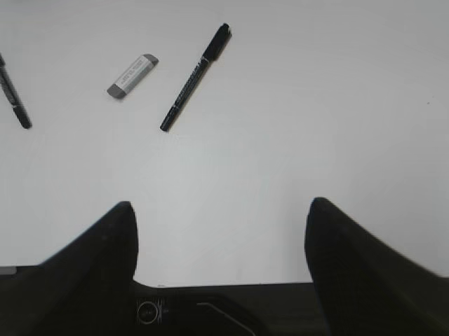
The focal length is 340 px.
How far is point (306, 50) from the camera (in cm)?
36.7
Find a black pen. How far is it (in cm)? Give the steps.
Pixel: (217, 43)
Opposite edges: (163, 130), (228, 26)
Size in pixels = √((228 − 163)² + (130 − 26)²) = 123 px
Real size ≈ 13.6 cm
Distance = focal length × real size ÷ size in pixels = 340 × 13.6 ÷ 123 = 37.6 cm
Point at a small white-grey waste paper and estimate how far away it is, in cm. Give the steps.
Pixel: (141, 66)
Opposite edges: (112, 96), (152, 55)
Size in pixels = √((152 − 112)² + (96 − 55)²) = 57 px
Real size ≈ 6.3 cm
Distance = focal length × real size ÷ size in pixels = 340 × 6.3 ÷ 57 = 37.6 cm
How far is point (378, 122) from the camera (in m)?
0.332
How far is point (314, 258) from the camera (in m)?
0.112
